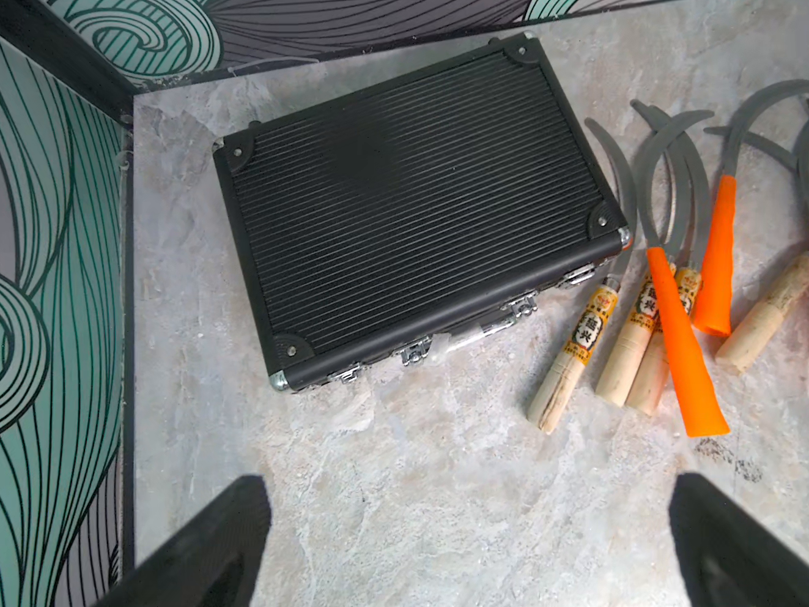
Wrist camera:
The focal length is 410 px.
> how long is the thing, the black ribbed latched case seen at (419,200)
[centimeters] Answer in a sentence.
It measures roughly 29.1 centimetres.
> The black ribbed latched case seen at (419,200) width? [centimeters] Tell me briefly.
Roughly 20.2 centimetres.
